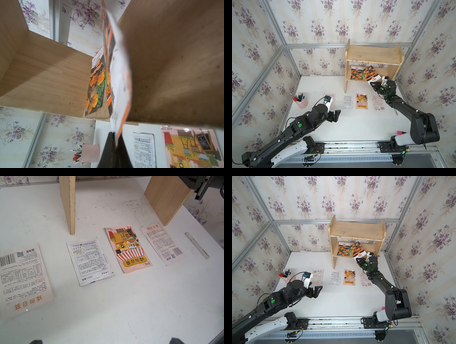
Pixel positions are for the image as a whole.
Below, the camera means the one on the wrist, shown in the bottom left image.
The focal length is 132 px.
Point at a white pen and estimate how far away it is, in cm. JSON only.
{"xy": [197, 245], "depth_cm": 53.7}
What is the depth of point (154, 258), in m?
0.46
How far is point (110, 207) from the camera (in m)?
0.53
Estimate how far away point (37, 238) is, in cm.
39.7
